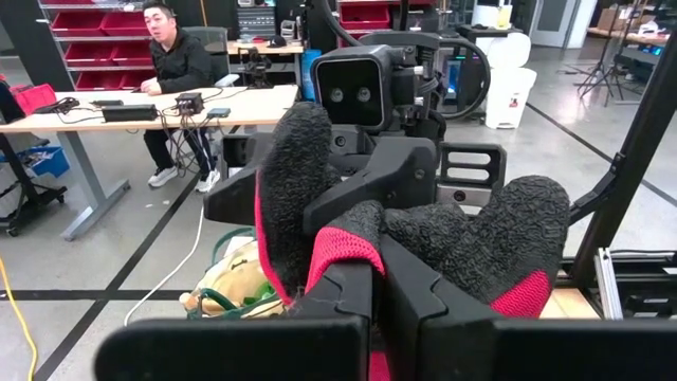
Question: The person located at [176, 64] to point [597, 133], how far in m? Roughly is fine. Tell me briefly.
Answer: Straight line: 4.0 metres.

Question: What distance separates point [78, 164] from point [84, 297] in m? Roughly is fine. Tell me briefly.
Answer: Around 1.0 metres.

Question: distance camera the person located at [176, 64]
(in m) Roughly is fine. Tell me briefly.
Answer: 2.3 metres or so.

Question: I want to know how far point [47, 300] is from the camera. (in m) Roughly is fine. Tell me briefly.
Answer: Roughly 1.8 metres.

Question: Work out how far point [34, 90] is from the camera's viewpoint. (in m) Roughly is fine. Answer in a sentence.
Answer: That's 2.0 metres.

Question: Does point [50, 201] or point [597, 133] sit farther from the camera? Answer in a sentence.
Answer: Point [597, 133] is deeper.

